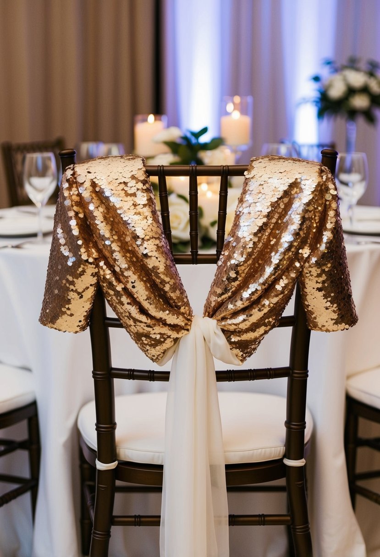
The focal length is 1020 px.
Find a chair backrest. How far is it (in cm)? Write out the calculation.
Pixel: (194, 258)
Edges: (116, 456), (196, 167)
Size in pixels = sqrt((196 - 116)^2 + (456 - 167)^2) = 300 px
Real size ≈ 52.0 cm
Distance = focal length * real size / size in pixels = 1020 * 52.0 / 300 = 176.8 cm
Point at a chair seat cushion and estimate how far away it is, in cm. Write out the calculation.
Pixel: (236, 417)
Edges: (79, 427), (311, 427)
Size in pixels = 311 - 79 = 232 px
Real size ≈ 42.9 cm
Distance = focal length * real size / size in pixels = 1020 * 42.9 / 232 = 188.6 cm
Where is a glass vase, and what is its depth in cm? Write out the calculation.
Pixel: (350, 136)
Edges: (350, 120), (350, 152)
Size in pixels = 152 - 120 = 32 px
Real size ≈ 10.5 cm
Distance = focal length * real size / size in pixels = 1020 * 10.5 / 32 = 334.7 cm
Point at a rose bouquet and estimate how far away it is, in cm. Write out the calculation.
Pixel: (206, 187)
Edges: (188, 131), (201, 247)
Size in pixels = sqrt((201 - 188)^2 + (247 - 131)^2) = 117 px
Real size ≈ 24.6 cm
Distance = focal length * real size / size in pixels = 1020 * 24.6 / 117 = 214.5 cm
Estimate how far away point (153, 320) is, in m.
1.686
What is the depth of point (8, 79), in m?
3.934
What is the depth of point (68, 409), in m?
2.024
